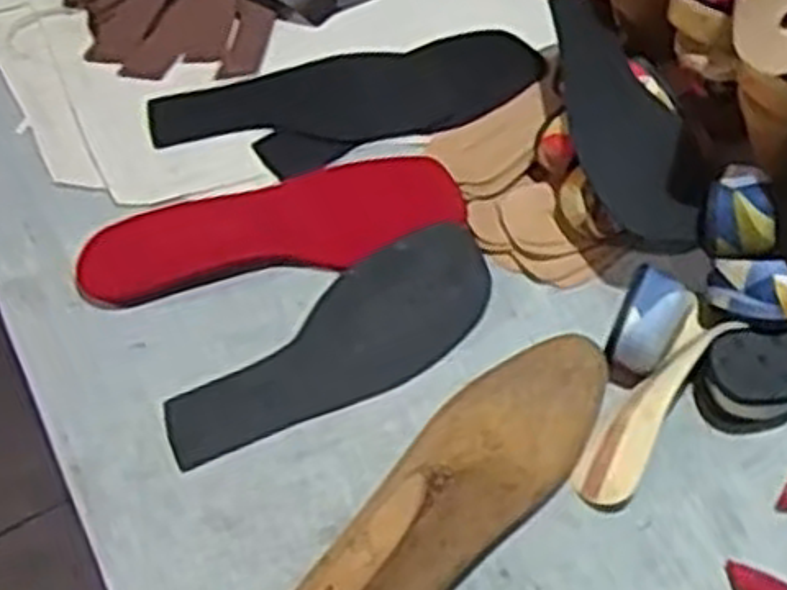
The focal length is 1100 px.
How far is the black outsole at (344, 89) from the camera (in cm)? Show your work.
Endpoints: (151, 136), (544, 67)
Real size ≈ 28.5 cm
Apparent size = √((544 − 151)² + (136 − 67)²) = 399 px
Distance = focal length × real size / apparent size = 1100 × 28.5 / 399 = 78.6 cm
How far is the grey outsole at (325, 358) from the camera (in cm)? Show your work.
Endpoints: (173, 456), (485, 259)
Real size ≈ 22.3 cm
Apparent size = √((485 − 173)² + (456 − 259)²) = 369 px
Distance = focal length × real size / apparent size = 1100 × 22.3 / 369 = 66.5 cm
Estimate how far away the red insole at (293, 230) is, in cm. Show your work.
Endpoints: (74, 280), (459, 191)
Real size ≈ 25.2 cm
Apparent size = √((459 − 74)² + (280 − 191)²) = 395 px
Distance = focal length × real size / apparent size = 1100 × 25.2 / 395 = 70.2 cm
